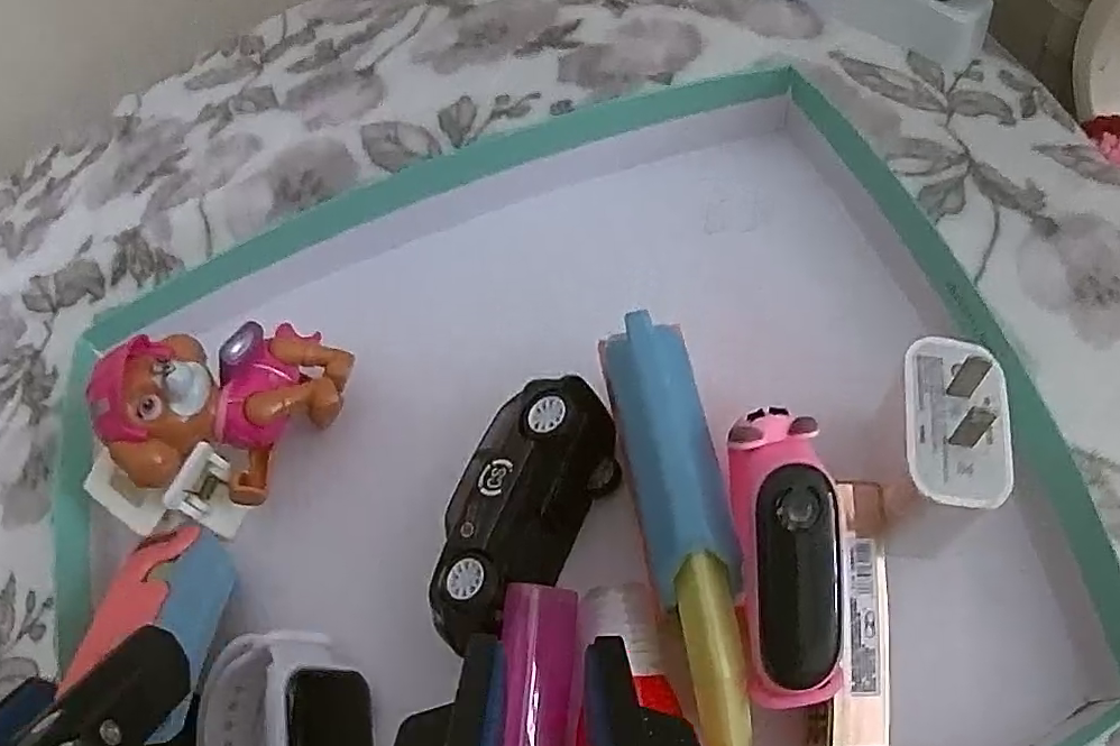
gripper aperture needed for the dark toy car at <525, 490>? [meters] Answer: 0.034 meters.
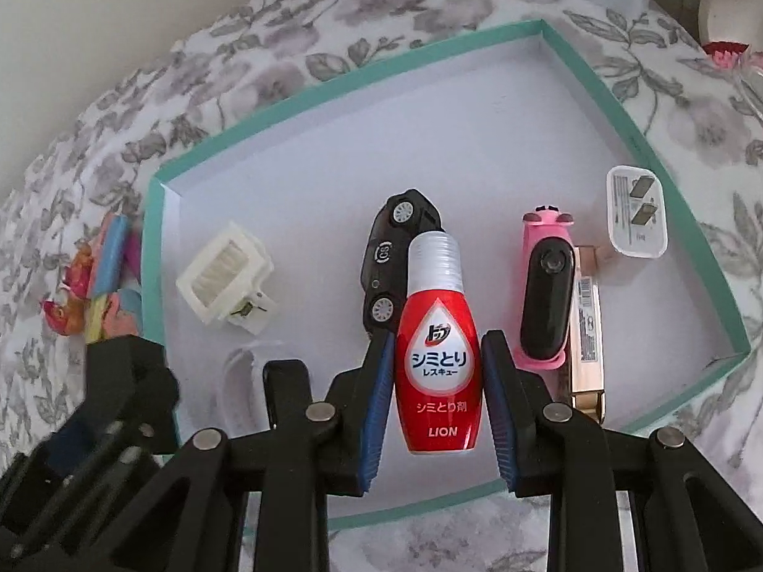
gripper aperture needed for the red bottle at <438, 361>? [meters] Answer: 0.025 meters.
